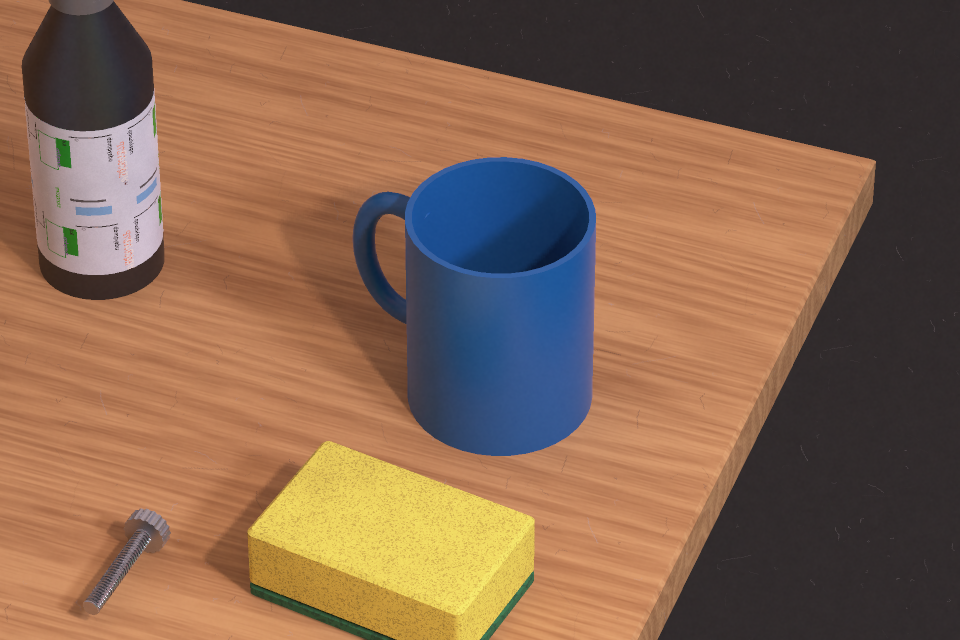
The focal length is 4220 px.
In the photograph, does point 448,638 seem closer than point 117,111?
Yes

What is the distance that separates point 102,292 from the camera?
76.17 inches

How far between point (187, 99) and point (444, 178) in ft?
0.808

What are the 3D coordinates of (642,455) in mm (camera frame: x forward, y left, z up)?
(1857, -72, -60)

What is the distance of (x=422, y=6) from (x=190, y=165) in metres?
1.301

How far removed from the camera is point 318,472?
1.793m

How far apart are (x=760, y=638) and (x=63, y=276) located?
0.943 meters

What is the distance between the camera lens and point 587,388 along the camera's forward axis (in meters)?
1.867

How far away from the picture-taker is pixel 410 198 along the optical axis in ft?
6.007

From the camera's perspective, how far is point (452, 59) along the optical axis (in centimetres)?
324.7

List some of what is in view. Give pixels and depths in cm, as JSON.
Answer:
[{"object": "mug", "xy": [491, 328], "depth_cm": 180.9}, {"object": "bolt", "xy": [140, 539], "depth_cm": 179.8}]

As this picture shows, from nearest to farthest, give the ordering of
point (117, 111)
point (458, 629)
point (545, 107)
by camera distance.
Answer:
point (458, 629), point (117, 111), point (545, 107)

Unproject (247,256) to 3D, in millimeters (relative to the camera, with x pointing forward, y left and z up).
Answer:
(1961, 108, 30)

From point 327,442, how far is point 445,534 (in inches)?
3.01

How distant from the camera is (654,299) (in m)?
1.938

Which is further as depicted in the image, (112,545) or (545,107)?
(545,107)

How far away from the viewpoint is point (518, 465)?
1.852m

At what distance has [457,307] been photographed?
1807 mm
